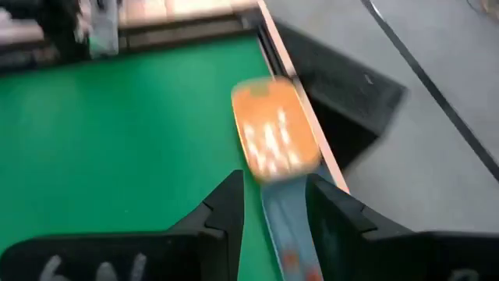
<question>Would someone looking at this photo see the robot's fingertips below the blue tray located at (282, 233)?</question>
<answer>no</answer>
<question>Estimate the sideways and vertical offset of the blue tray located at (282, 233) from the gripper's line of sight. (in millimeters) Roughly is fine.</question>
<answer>30 to the right, 188 down</answer>
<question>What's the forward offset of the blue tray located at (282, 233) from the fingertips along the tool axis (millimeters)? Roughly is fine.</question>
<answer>189</answer>
